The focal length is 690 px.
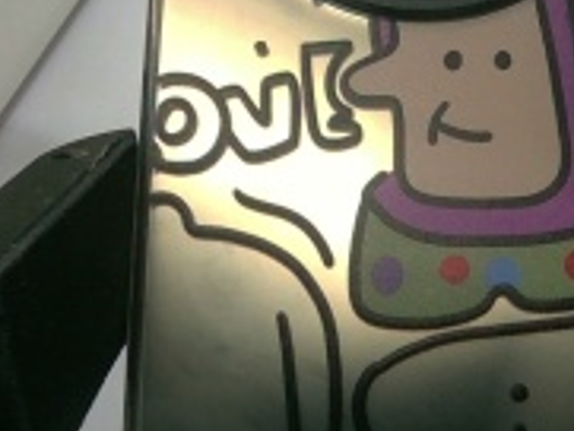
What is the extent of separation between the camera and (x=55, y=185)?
0.257 ft

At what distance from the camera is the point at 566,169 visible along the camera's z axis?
8.0cm

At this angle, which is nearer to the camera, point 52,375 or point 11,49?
point 52,375

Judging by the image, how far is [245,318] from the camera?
81 mm

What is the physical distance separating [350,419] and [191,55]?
4.9 cm

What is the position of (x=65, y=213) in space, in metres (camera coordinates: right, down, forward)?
(-0.022, 0.000, 0.075)

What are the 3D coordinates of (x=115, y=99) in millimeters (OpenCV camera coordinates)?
(-61, -42, 257)

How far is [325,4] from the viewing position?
89 millimetres

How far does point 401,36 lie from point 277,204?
2.7 centimetres

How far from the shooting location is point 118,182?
3.31 inches

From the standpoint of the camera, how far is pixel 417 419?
75 millimetres

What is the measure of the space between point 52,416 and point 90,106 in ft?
0.671

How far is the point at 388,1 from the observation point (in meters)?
0.087

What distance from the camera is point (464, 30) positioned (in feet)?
0.279

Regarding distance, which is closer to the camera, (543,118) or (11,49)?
(543,118)

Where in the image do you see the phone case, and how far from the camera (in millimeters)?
(458, 118), 83 millimeters
